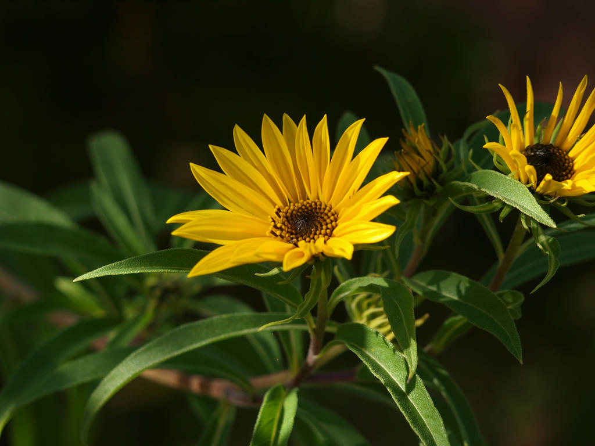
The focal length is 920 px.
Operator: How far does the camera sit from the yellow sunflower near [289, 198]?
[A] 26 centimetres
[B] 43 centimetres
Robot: A
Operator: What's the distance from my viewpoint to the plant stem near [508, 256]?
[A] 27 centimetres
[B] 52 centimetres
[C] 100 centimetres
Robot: A
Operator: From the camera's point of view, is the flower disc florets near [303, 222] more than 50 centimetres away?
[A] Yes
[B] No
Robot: B
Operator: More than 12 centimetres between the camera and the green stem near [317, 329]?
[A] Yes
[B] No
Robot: A
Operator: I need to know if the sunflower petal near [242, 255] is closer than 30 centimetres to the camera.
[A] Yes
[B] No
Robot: A
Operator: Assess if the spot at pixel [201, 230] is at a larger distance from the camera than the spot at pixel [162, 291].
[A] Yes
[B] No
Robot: B
